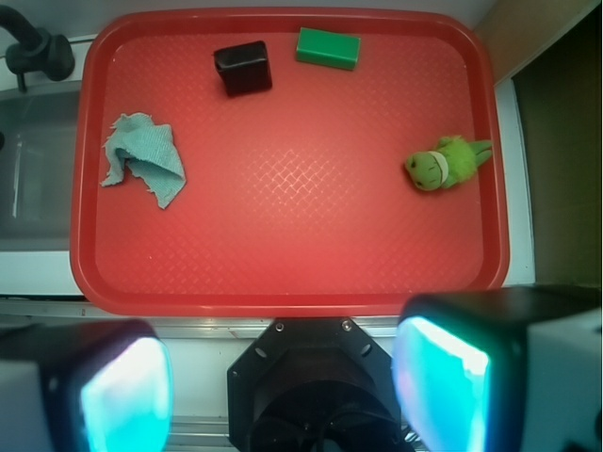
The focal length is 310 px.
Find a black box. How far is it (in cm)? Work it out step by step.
Pixel: (241, 65)
Edges: (218, 74), (268, 64)
Span in the image = sqrt((268 - 218)**2 + (74 - 64)**2) = 51 px
Actual span ~ 4.4 cm
Distance from the camera = focal length * actual span / span in the image = 310 * 4.4 / 51 = 26.7 cm
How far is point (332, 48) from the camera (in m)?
0.30
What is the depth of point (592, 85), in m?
0.22
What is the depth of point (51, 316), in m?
0.28
